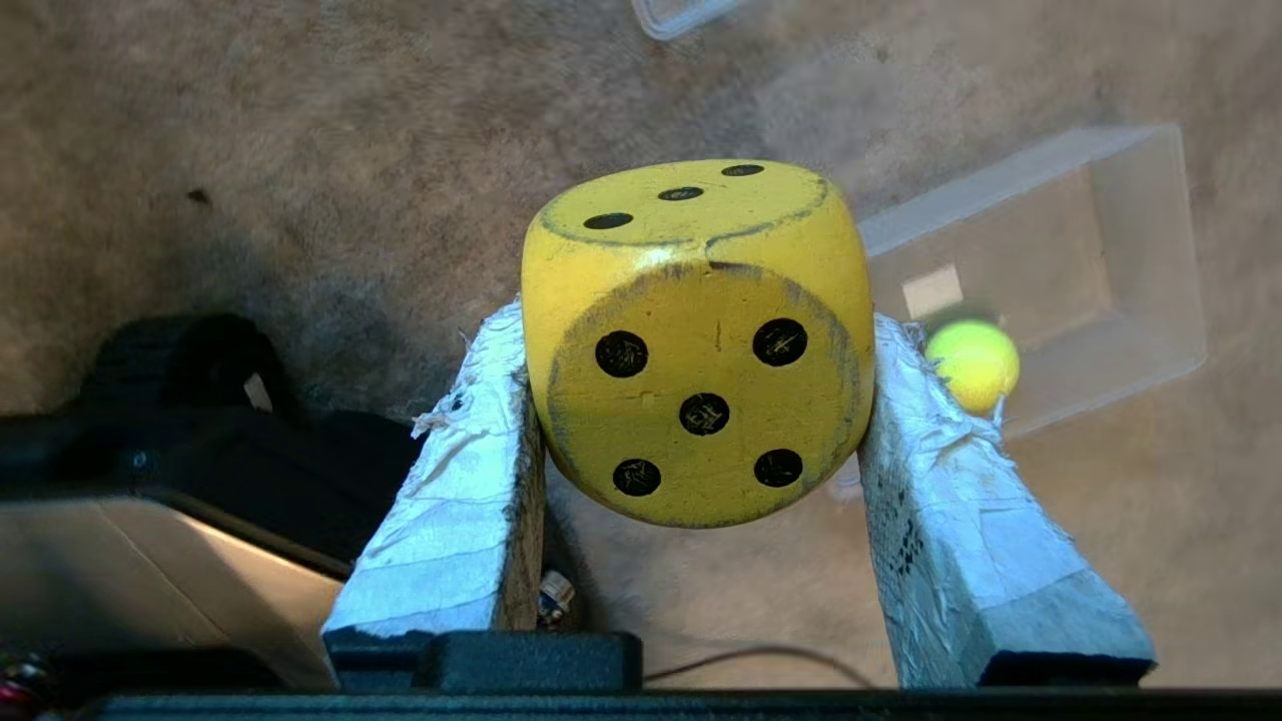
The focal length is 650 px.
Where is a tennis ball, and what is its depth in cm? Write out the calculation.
Pixel: (973, 348)
Edge pixels: (950, 324), (1003, 396)
Size in the image = √((1003 - 950)² + (396 - 324)²) = 89 px
Physical size ≈ 6.2 cm
Depth = focal length · physical size / size in the image = 650 · 6.2 / 89 = 45.3 cm
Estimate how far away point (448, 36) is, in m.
0.415
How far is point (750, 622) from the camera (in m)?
0.646
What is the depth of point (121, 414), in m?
0.337
